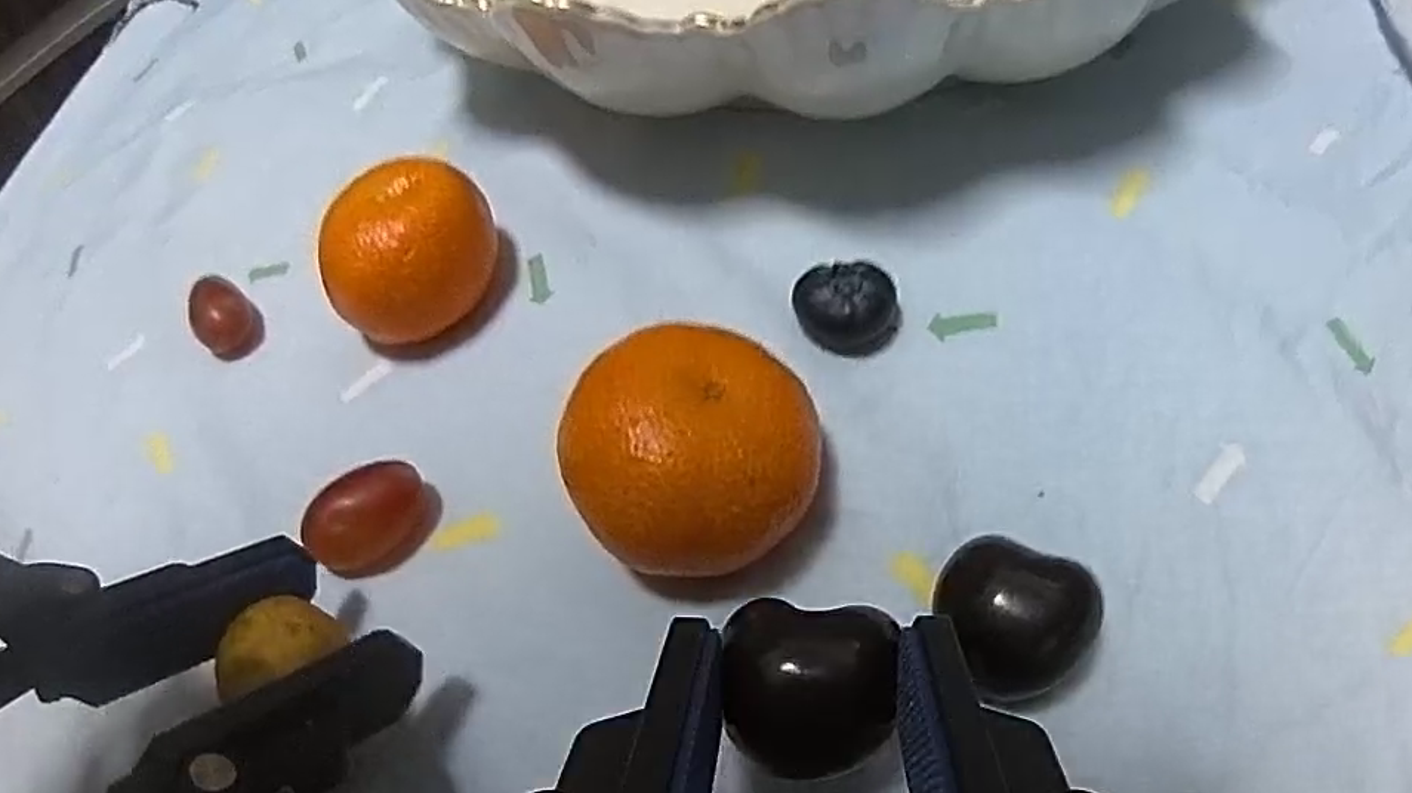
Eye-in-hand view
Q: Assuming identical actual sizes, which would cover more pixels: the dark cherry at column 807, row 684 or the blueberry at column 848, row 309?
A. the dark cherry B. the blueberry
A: A
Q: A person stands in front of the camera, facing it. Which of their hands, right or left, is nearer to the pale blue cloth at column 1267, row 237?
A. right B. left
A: B
